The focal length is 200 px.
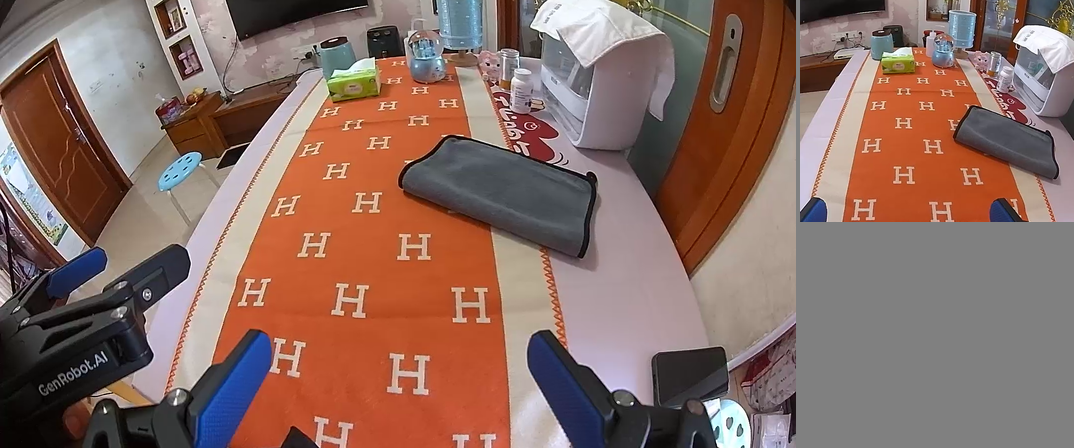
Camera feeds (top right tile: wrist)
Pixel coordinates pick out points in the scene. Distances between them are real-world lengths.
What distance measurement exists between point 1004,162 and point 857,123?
0.41 m

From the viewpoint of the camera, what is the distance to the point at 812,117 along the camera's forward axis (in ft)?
5.42

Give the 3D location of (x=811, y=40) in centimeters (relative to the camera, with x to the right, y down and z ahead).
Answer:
(-153.4, -98.7, 201.2)

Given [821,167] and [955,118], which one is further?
[955,118]

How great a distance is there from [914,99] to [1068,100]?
56.7cm

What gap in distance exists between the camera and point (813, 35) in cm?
197.8

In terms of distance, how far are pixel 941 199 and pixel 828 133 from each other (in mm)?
348

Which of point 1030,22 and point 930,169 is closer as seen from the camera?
point 930,169

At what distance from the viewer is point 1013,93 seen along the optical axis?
763 mm

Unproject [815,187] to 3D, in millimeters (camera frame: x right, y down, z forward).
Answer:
(-257, 158, 331)

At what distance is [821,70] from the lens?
1895mm

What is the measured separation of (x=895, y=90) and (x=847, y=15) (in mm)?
1906

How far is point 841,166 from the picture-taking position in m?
0.39

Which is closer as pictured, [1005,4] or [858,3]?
[1005,4]

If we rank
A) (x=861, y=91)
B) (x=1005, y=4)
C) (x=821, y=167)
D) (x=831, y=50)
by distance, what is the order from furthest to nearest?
(x=831, y=50) > (x=1005, y=4) > (x=861, y=91) > (x=821, y=167)

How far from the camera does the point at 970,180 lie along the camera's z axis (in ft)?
1.32

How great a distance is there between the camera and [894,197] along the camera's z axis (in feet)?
1.14

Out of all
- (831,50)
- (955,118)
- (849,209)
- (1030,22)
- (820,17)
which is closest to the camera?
(849,209)

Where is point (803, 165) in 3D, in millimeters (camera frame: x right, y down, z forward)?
(-317, 121, 373)

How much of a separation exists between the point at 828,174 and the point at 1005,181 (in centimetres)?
40.4

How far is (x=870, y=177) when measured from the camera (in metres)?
0.38

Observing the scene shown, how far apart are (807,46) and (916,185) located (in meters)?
2.53

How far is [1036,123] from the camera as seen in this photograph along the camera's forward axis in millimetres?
618
